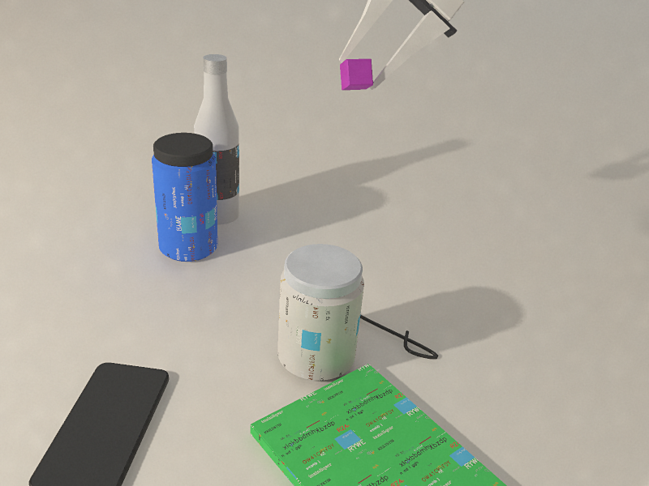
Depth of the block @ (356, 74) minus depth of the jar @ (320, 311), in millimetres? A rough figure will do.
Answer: 116
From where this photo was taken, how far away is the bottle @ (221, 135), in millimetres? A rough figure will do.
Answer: 856
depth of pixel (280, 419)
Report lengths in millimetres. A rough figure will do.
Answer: 615
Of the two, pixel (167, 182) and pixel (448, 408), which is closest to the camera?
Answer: pixel (448, 408)
